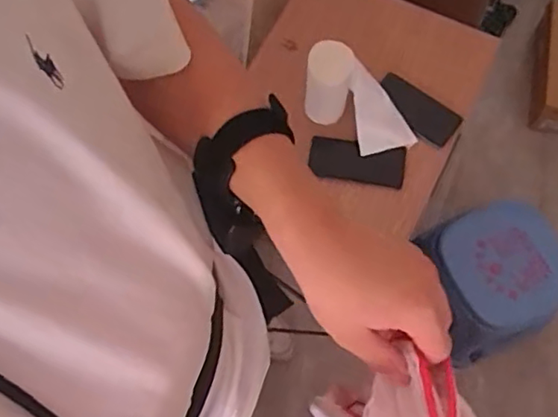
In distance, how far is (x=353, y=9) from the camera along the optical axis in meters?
1.199

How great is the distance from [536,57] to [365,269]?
161.0 centimetres

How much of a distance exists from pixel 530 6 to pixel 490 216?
0.895 m

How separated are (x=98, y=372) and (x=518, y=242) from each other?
112.0cm

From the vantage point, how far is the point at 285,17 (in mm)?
1154

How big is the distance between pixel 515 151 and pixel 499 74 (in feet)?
0.861

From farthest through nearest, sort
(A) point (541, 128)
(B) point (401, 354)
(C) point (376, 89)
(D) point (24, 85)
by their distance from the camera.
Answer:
(A) point (541, 128)
(C) point (376, 89)
(B) point (401, 354)
(D) point (24, 85)

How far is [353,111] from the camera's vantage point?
3.437 ft

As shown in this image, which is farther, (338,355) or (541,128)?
(541,128)

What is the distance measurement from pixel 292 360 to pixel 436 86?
2.297 feet

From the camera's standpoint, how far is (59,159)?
0.258 meters

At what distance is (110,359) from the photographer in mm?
313

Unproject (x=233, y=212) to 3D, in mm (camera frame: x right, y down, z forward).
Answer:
(-34, 3, 435)

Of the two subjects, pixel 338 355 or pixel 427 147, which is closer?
pixel 427 147

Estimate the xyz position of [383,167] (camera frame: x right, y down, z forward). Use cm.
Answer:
(18.7, -7.3, 106.4)

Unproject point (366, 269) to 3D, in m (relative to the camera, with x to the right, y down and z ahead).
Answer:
(0.055, 0.038, 0.375)

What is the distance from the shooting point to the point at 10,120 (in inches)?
9.18

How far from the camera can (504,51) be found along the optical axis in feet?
6.049

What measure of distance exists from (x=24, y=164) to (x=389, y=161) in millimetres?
880

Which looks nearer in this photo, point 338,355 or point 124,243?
point 124,243

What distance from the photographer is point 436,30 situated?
1.194 metres

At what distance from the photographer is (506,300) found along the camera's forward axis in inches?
47.70

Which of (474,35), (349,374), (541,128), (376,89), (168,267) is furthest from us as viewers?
(541,128)
